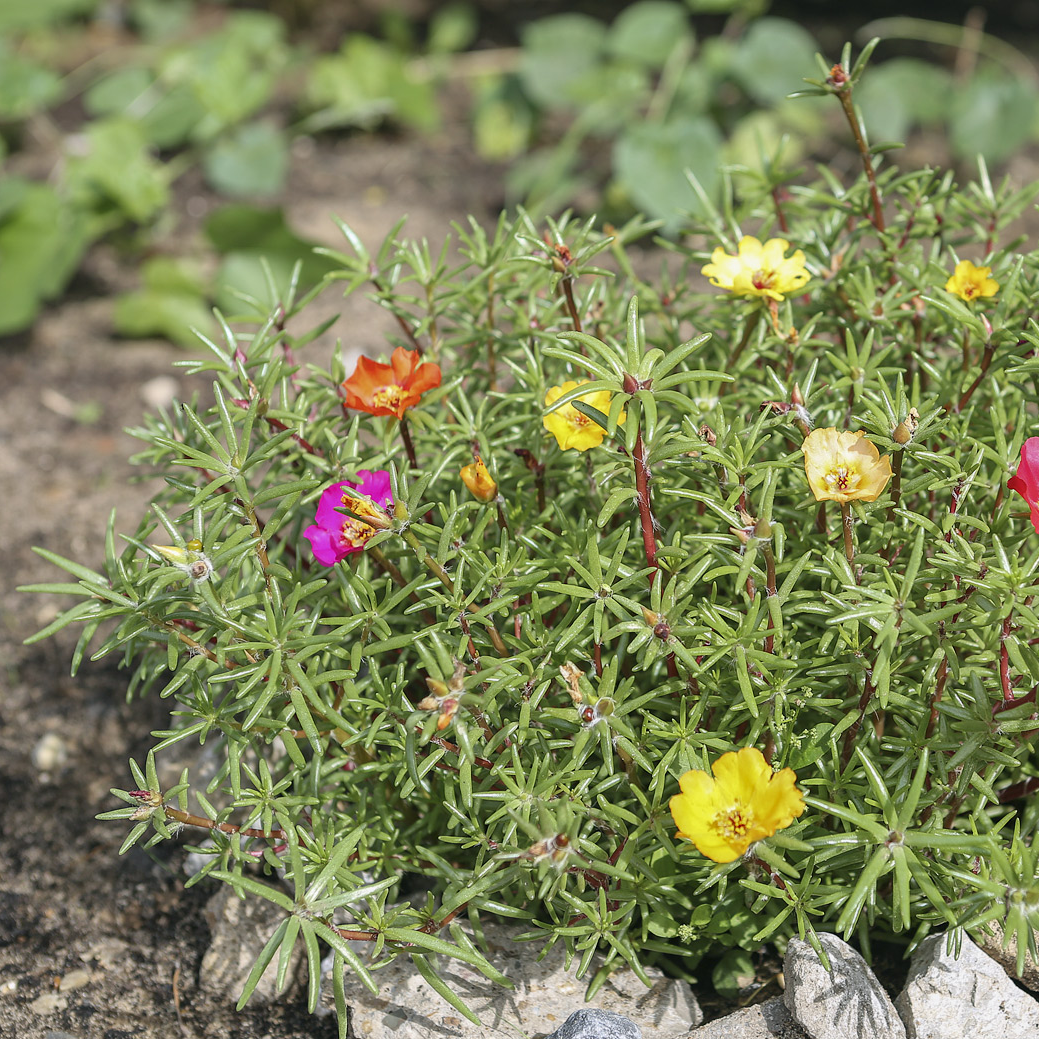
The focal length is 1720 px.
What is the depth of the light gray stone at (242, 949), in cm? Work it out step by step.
Endpoints: (228, 885), (228, 1001)
Real size ≈ 3.9 cm
Size in pixels = 1001 − 885 = 116 px
Distance from the camera = focal length × real size ÷ size in pixels = 1720 × 3.9 ÷ 116 = 57.8 cm
